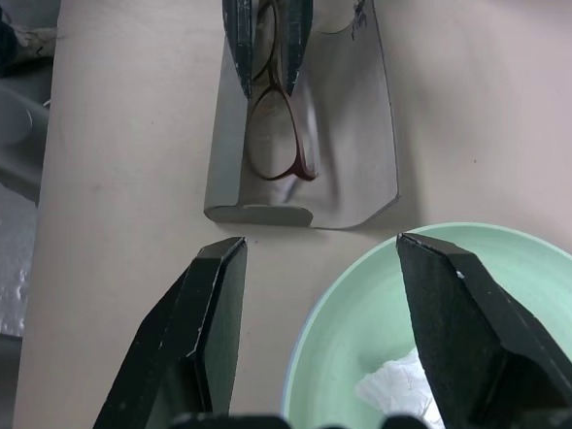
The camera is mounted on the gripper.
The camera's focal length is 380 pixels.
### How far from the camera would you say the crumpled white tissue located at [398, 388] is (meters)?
About 0.183 meters from the camera.

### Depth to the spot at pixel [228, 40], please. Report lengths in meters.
0.195 meters from the camera.

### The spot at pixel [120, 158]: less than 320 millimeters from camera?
Yes

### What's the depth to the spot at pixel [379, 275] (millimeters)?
It's about 206 millimeters away.

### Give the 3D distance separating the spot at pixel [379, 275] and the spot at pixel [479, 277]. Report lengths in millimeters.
About 134 millimeters.

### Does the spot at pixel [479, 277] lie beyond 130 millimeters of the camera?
No

